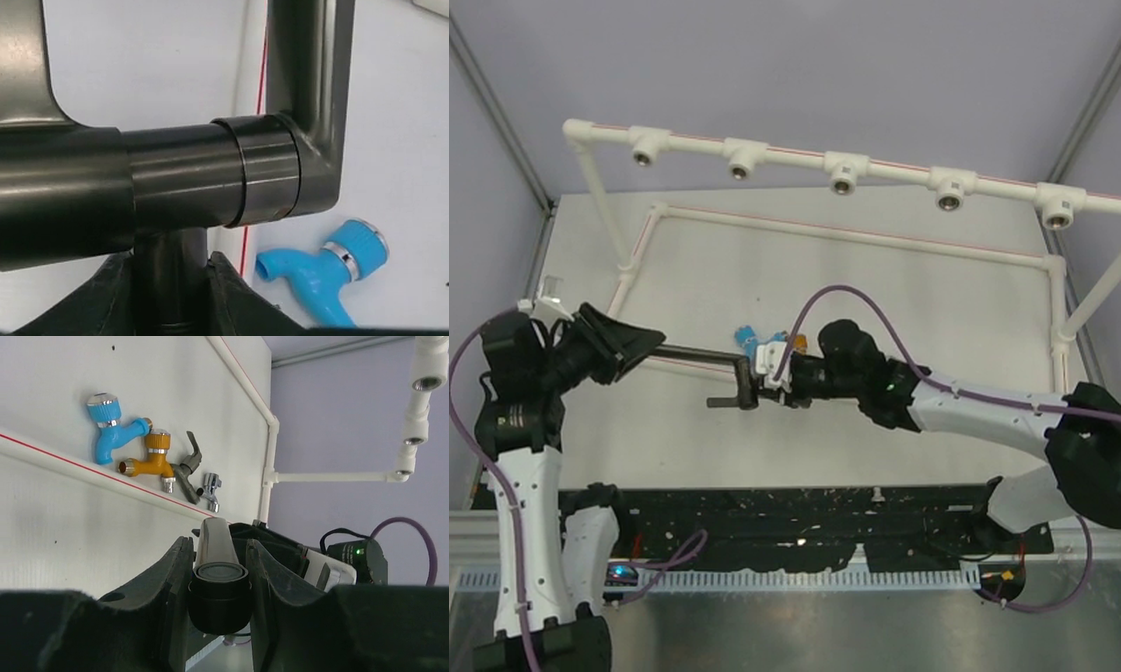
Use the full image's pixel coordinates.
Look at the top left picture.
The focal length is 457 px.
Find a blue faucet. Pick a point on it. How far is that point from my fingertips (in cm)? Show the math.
Where the fingertips would meet: at (173, 258), depth ≈ 14.9 cm
Blue faucet: at (320, 273), depth ≈ 29.9 cm
Forward = object depth - fingertip depth = 29.9 - 14.9 = 15.0 cm
Right of the fingertips ≈ 9.4 cm
Down from the fingertips ≈ 2.9 cm
Total distance = √(forward² + right² + down²) = √(15.0² + 9.4² + 2.9²) = 17.9 cm
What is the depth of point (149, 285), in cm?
11.6
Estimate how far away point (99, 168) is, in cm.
9.9
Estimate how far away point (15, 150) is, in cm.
9.7
